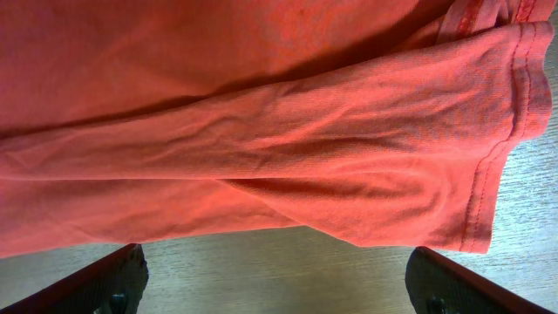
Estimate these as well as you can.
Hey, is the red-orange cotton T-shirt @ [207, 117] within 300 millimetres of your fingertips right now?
Yes.
